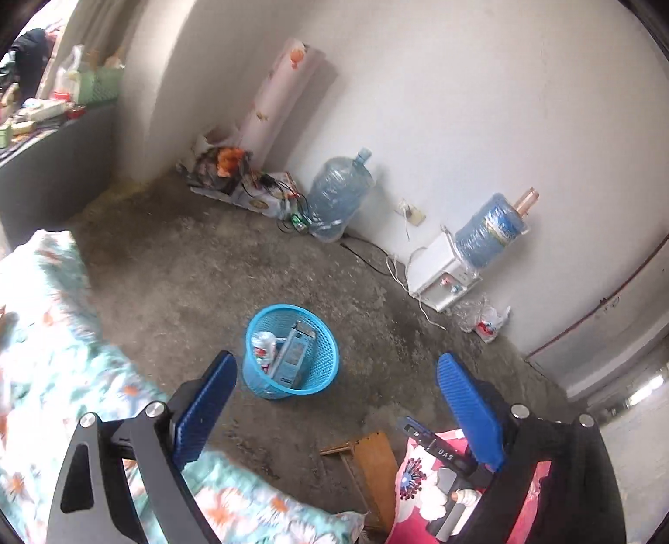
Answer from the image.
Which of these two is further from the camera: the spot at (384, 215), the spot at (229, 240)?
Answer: spot at (384, 215)
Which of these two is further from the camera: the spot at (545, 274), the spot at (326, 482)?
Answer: spot at (545, 274)
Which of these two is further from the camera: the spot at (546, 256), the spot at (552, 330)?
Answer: spot at (552, 330)
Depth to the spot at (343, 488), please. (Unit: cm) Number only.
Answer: 64
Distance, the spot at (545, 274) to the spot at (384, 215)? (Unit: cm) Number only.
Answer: 124
